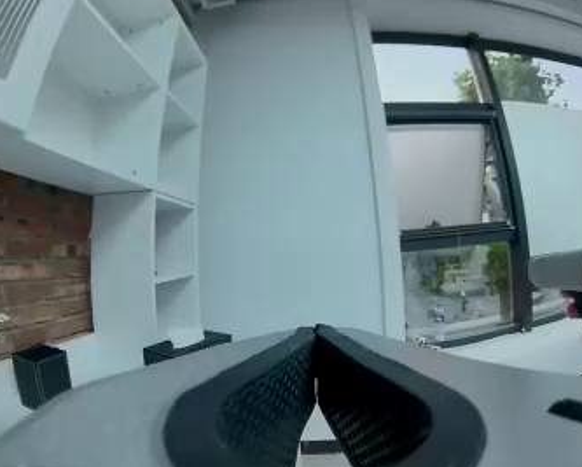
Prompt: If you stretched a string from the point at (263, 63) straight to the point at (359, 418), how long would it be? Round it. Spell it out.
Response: One hundred sixty-three centimetres.

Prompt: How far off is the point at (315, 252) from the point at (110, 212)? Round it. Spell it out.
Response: Eighty-five centimetres.

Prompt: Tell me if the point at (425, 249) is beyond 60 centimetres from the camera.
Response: Yep.

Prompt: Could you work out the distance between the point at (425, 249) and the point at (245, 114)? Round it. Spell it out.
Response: One hundred twenty-seven centimetres.

